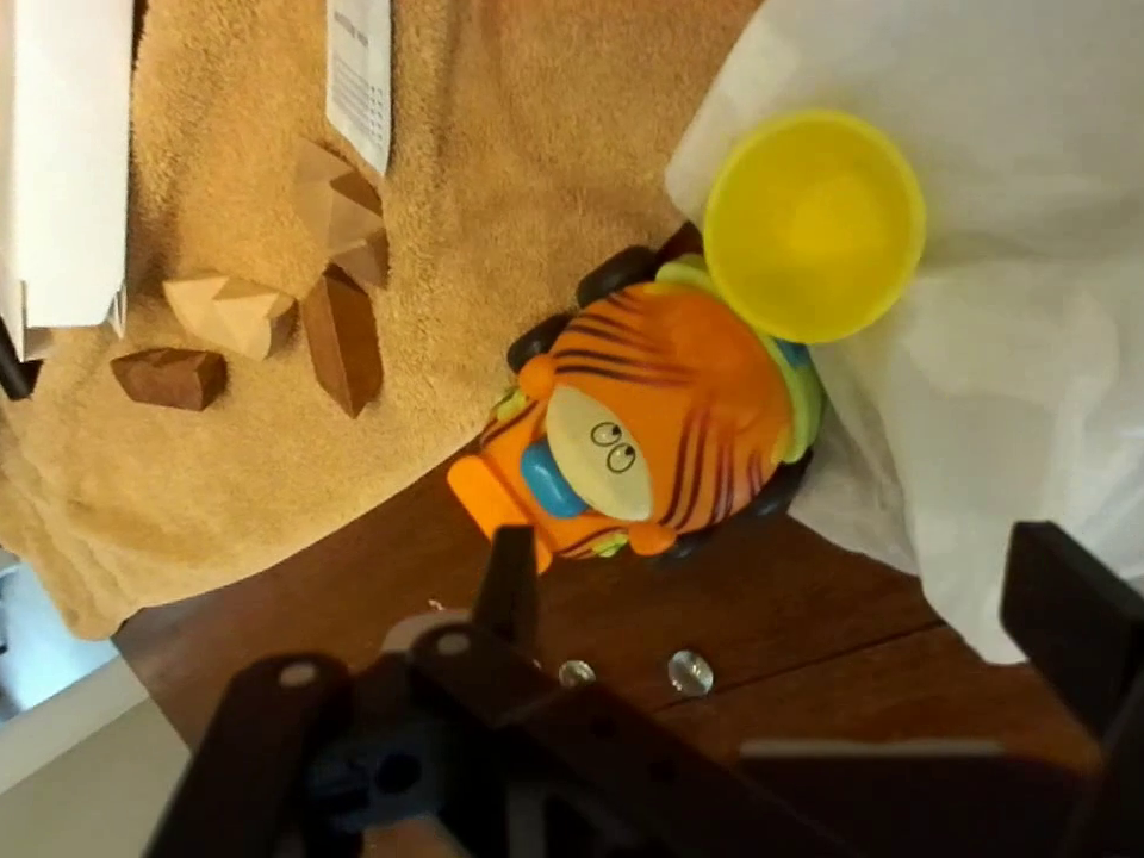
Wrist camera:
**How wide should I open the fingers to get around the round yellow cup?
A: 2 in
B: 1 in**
A: 2 in

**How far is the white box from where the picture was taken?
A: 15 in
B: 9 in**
A: 15 in

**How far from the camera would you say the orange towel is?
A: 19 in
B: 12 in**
B: 12 in

